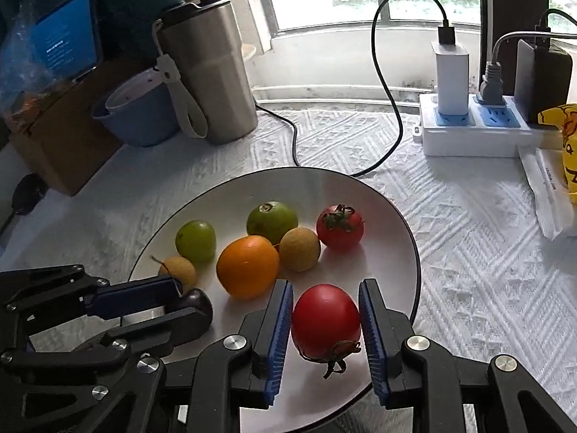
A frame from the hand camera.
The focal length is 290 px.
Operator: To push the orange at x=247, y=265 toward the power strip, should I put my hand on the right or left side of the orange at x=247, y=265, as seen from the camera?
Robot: Left
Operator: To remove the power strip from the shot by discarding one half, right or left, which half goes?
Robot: Right
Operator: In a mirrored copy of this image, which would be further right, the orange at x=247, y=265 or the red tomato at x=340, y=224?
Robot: The orange
